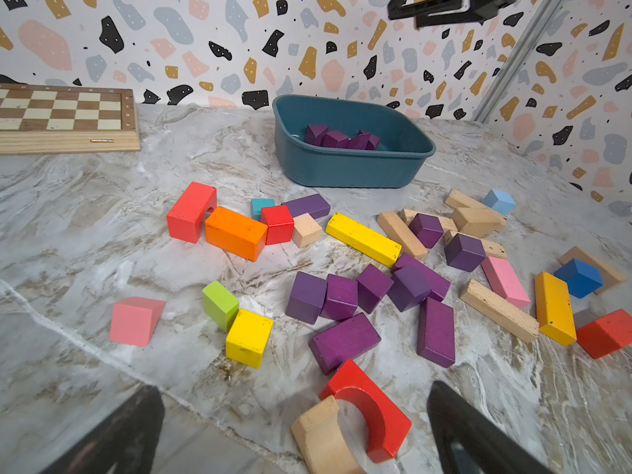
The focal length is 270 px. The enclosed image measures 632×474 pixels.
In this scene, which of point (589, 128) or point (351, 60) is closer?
point (351, 60)

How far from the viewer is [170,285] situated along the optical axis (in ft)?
0.748

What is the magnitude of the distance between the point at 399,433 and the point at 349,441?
3.6 centimetres

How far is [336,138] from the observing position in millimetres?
439

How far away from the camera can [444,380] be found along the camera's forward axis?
9.54 inches

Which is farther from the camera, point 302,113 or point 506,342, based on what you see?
point 302,113

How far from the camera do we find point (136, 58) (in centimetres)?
43.3

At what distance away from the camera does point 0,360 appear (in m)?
0.160

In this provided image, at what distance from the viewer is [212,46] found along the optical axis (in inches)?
18.50

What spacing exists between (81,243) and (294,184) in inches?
9.86

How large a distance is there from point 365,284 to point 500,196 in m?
0.325

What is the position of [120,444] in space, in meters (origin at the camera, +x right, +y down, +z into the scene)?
(-0.052, 0.052, 0.066)

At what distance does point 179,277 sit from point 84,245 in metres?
0.093

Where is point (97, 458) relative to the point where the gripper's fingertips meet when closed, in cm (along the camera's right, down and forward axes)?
(-4.5, -0.4, -3.5)

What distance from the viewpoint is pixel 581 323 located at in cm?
34.0

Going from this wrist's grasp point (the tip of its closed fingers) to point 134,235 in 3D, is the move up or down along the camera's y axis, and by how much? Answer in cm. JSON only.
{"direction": "up", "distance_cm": 5.5}

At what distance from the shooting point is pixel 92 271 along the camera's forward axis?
0.217m

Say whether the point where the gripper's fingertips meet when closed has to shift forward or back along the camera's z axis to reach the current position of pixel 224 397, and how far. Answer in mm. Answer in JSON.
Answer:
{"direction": "forward", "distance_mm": 91}

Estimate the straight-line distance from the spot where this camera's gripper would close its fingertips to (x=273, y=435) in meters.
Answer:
0.115

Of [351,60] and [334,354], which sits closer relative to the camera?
[334,354]

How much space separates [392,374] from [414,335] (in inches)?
1.91

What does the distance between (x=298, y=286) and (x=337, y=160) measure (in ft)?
0.649

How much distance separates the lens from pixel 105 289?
21.0cm

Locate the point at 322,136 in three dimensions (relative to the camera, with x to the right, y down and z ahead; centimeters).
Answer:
(0.8, -15.6, 45.2)

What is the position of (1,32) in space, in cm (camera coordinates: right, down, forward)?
(-44.3, -27.0, 35.0)

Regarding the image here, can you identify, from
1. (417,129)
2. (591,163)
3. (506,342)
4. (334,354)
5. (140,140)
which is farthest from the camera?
(591,163)

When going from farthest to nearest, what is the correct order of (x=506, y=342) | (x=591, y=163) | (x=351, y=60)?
1. (x=591, y=163)
2. (x=351, y=60)
3. (x=506, y=342)
